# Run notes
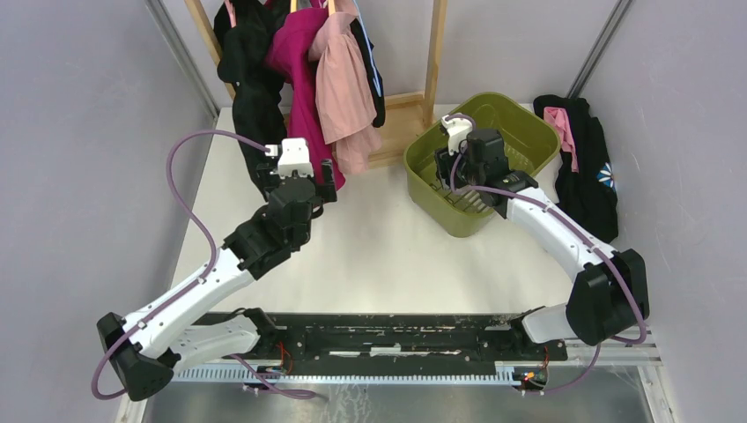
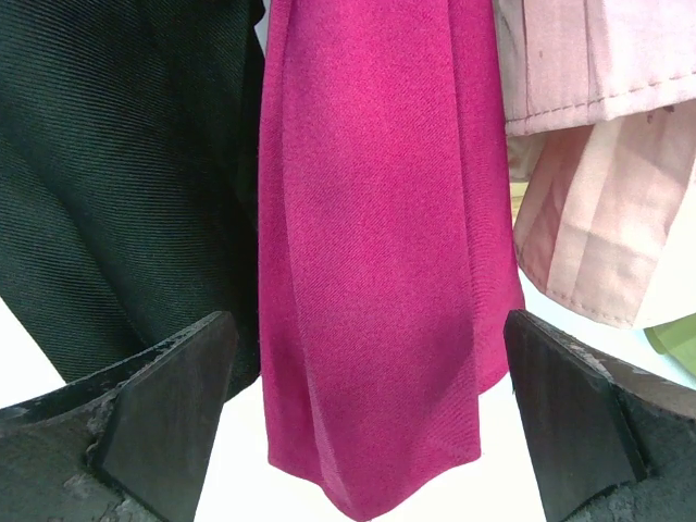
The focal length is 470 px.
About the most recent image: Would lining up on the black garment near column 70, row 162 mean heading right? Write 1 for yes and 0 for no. 0
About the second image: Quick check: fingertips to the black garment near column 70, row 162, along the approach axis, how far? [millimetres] 22
